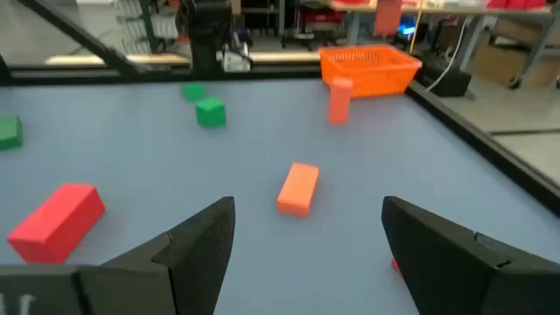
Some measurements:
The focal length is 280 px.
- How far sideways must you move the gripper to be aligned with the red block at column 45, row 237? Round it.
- It comes to 18 centimetres left.
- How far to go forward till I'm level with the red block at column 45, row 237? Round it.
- Approximately 7 centimetres.
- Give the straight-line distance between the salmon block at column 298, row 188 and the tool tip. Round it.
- About 17 centimetres from the salmon block at column 298, row 188.
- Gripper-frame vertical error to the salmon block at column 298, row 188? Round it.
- The up/down move of the end effector in its own frame that lines it up with the salmon block at column 298, row 188 is 7 centimetres down.
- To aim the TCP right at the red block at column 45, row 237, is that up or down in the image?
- Head down to aim at the red block at column 45, row 237.
